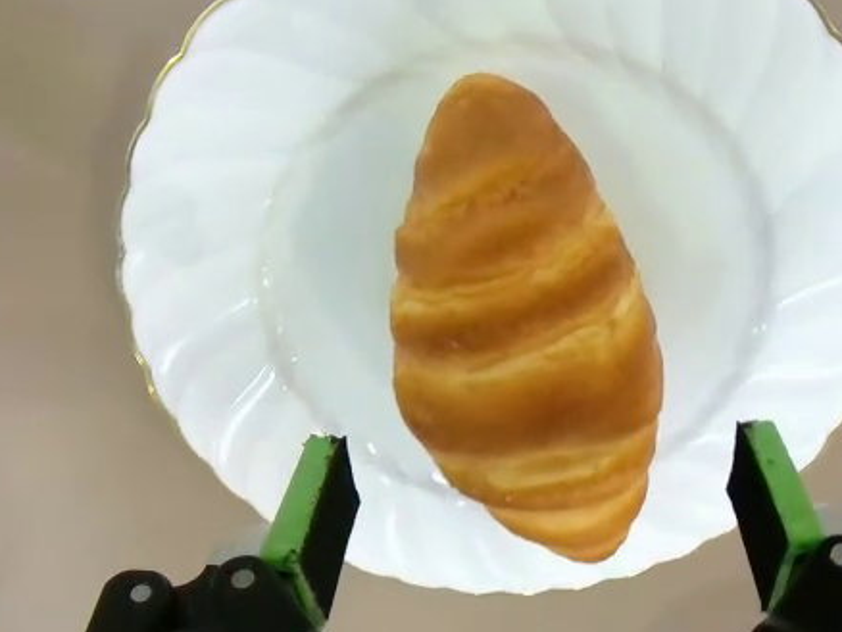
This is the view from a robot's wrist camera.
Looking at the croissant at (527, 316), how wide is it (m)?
0.063m

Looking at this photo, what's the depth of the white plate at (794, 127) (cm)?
16.5cm

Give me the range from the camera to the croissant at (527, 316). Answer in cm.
15.0cm

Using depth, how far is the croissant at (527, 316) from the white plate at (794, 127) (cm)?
8.5cm

